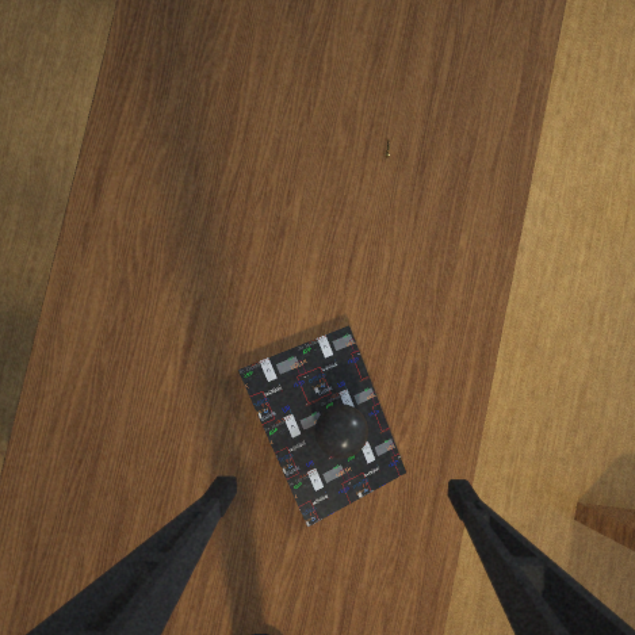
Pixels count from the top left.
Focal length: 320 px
Comparing the book with the ball, the fingertips are nearer to the ball.
The left-right offset of point x=368, y=566 with respect to the end effector is 3 centimetres right.
To grasp point x=167, y=366, the jaws have to slide left.
Before approaching point x=348, y=576, the arm must first move 0 centimetres right and 32 centimetres down.
Point x=368, y=566 lies ahead of the gripper tips, along the gripper axis, by 29 centimetres.
